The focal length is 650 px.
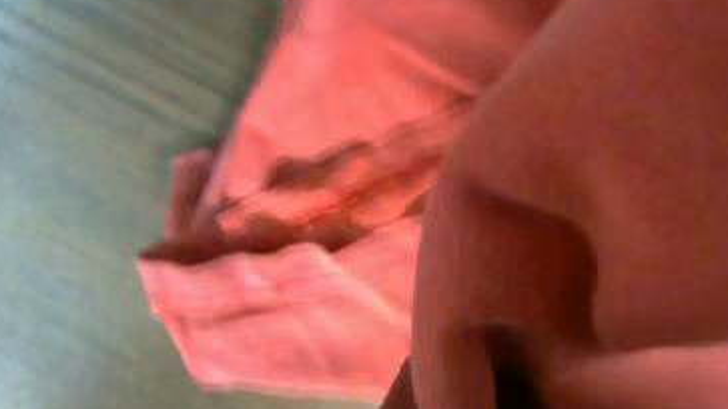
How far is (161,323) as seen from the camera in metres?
0.28

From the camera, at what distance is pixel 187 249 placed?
25.3cm

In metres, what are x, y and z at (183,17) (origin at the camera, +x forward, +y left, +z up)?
(0.224, 0.059, 0.063)

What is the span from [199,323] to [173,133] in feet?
0.24

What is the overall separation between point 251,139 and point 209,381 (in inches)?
4.21

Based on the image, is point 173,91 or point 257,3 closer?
point 257,3

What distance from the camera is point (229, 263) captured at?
0.25 metres

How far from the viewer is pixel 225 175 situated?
237mm

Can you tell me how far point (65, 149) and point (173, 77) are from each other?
0.181 ft

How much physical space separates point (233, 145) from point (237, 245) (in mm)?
37

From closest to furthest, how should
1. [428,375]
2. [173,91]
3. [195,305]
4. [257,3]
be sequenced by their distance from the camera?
[428,375] < [257,3] < [173,91] < [195,305]

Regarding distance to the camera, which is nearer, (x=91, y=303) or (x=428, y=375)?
(x=428, y=375)

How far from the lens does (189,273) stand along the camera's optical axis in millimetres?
255

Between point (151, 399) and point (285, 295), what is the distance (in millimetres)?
90

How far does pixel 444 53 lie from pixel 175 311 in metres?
0.14

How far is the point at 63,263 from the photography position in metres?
0.28

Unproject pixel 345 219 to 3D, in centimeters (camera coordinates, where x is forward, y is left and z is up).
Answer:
(22.8, 0.5, -0.5)

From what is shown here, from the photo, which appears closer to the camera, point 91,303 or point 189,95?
point 189,95

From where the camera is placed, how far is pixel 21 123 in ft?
0.85

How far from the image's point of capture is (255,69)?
0.22 metres

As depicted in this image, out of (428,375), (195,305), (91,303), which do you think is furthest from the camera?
(91,303)

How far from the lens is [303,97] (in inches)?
8.57

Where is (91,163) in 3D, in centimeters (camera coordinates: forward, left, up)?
(25.6, 9.9, 1.6)
